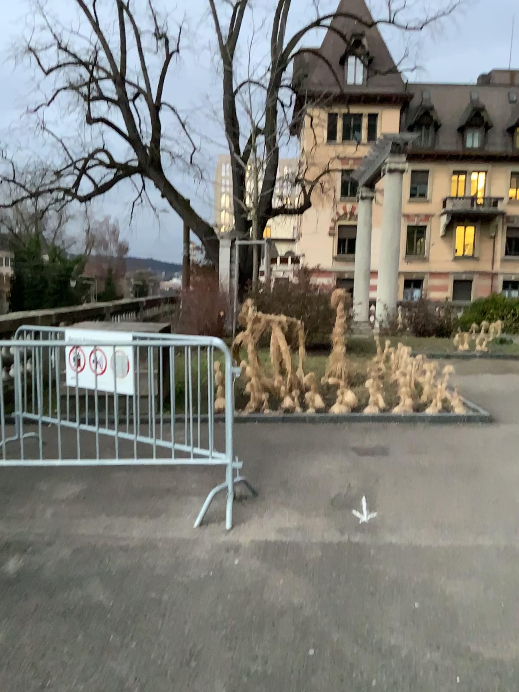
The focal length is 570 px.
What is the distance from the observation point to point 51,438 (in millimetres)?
4398

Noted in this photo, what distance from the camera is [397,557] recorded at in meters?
3.06

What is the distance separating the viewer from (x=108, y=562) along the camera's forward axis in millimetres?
3074

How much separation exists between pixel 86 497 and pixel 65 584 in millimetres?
1127

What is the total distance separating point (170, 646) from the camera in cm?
234

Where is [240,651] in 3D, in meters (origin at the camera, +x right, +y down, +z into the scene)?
(-0.07, 1.25, 2.29)

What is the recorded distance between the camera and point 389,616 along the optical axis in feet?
8.27

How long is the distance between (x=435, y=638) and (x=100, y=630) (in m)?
1.41

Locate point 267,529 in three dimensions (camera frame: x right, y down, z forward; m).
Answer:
(0.05, 1.15, 3.44)

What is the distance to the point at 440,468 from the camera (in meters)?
4.52

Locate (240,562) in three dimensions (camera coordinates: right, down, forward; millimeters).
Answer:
(-94, 1183, 3035)

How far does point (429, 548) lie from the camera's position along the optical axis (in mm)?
3146

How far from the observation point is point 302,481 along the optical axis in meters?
4.28

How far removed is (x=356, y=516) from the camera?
3.59 m

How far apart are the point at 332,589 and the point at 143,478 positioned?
2.00m
